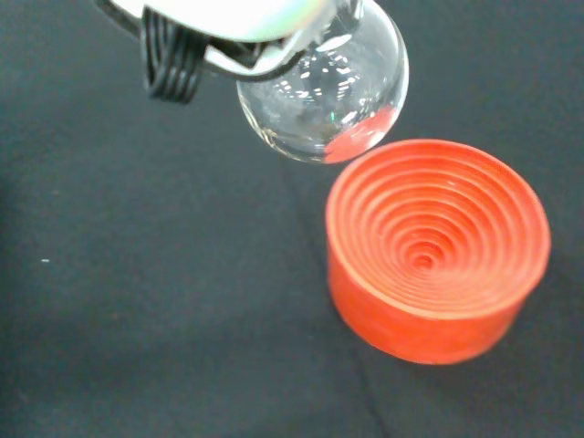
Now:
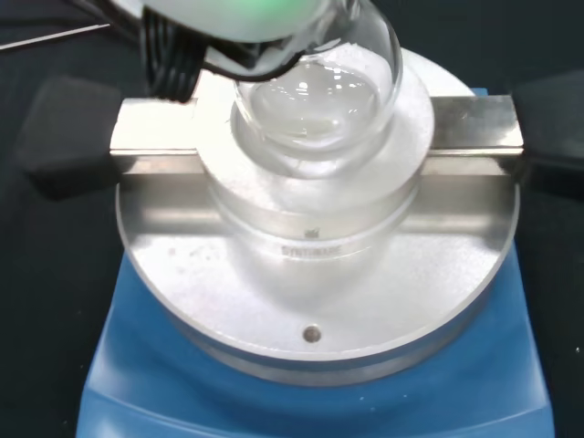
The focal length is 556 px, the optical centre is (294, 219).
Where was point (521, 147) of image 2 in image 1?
out of view
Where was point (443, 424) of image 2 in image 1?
out of view
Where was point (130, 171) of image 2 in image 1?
out of view
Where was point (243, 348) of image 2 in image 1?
out of view
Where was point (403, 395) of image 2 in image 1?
out of view
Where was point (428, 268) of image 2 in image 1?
out of view
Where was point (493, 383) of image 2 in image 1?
out of view
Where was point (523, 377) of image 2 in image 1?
out of view
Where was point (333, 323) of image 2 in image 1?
out of view
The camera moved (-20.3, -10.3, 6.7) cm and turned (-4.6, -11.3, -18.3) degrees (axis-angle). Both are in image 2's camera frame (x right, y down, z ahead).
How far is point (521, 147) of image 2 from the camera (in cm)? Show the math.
Same point in image 1: out of view, so can't triangulate
Depth ≈ 17.6 cm
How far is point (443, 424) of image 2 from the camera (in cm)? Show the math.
Same point in image 1: out of view, so can't triangulate
Depth ≈ 18.6 cm
